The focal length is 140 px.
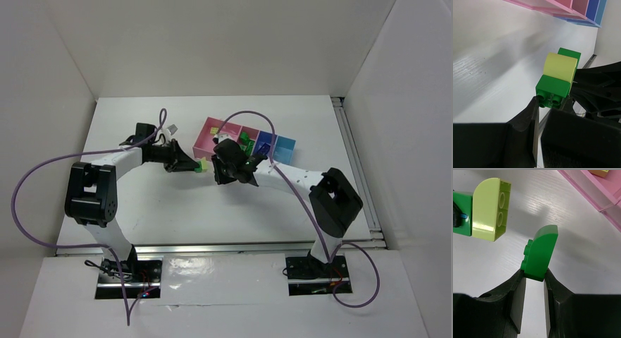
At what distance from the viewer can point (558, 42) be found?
349 millimetres

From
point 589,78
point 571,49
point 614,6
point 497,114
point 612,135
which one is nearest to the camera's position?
point 612,135

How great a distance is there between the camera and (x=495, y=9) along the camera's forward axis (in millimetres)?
181

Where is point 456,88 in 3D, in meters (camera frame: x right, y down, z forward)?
(-0.097, 0.005, 0.171)

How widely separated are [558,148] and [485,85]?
7.30 inches

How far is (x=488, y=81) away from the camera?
8.17 inches

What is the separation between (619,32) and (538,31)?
57.4 cm

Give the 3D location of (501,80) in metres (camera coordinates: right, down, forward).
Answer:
(-0.058, -0.006, 0.227)

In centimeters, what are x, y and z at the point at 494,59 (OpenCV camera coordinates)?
(-6.1, -3.6, 20.4)

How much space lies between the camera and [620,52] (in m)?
0.70

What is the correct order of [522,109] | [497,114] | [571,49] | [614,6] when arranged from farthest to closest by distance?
1. [614,6]
2. [571,49]
3. [522,109]
4. [497,114]

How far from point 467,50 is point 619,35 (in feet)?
2.38

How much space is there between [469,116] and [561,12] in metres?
0.21

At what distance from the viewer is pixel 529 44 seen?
259 mm

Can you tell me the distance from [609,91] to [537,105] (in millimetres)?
112

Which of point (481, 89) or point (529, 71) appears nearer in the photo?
point (481, 89)

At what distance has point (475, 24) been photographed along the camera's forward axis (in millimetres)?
166

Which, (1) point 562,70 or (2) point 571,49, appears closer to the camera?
(1) point 562,70

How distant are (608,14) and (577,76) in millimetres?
592

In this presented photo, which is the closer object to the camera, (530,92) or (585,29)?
(530,92)

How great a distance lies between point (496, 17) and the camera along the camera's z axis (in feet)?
0.61

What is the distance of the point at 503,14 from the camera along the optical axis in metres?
0.19

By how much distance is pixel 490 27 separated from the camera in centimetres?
18.4
